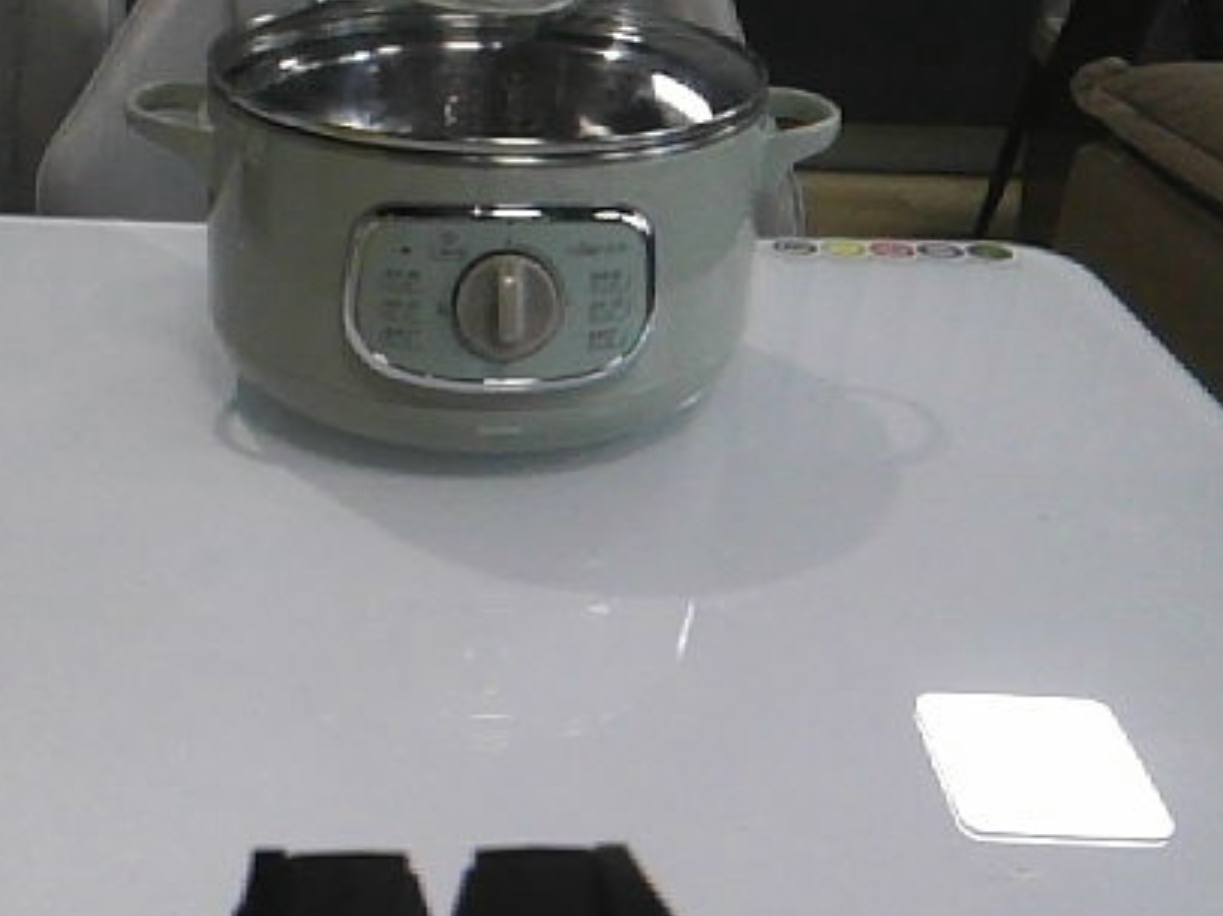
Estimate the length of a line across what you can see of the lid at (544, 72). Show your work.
True size ≈ 23.0 cm
Edge pixels: (211, 61), (764, 80)
Apparent size = √((764 - 211)² + (80 - 61)²) = 553 px
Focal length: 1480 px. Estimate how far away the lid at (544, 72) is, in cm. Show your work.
Depth = focal length × true size / apparent size = 1480 × 23.0 / 553 = 61.6 cm
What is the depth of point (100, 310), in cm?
75.4
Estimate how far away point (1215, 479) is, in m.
0.641
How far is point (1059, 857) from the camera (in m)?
0.431
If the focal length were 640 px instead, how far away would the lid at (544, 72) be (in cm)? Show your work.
Depth = focal length × true size / apparent size = 640 × 23.0 / 553 = 26.6 cm
